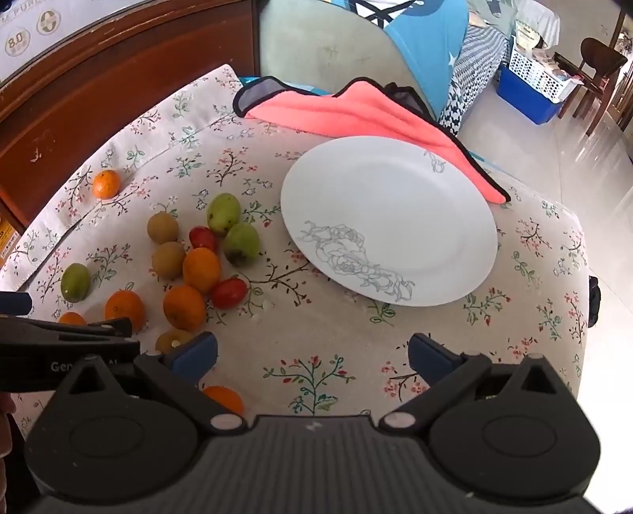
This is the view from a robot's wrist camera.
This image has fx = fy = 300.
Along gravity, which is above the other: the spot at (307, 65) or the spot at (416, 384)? the spot at (307, 65)
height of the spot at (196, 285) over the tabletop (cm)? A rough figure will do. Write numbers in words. two centimetres
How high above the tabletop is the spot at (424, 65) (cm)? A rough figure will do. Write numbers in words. nine centimetres
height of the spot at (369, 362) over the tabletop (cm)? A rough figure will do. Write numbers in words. zero centimetres
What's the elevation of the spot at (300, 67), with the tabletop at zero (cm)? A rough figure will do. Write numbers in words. two centimetres
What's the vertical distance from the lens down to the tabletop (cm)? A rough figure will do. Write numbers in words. twenty centimetres
